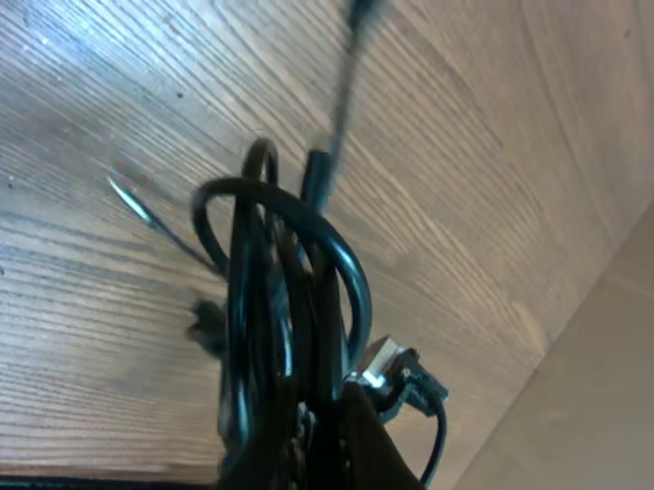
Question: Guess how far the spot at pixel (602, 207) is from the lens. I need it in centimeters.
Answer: 73.2

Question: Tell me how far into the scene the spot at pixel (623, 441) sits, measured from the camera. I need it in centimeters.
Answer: 72.2

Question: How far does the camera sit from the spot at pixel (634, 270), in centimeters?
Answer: 81.5

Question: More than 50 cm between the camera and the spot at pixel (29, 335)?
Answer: nope

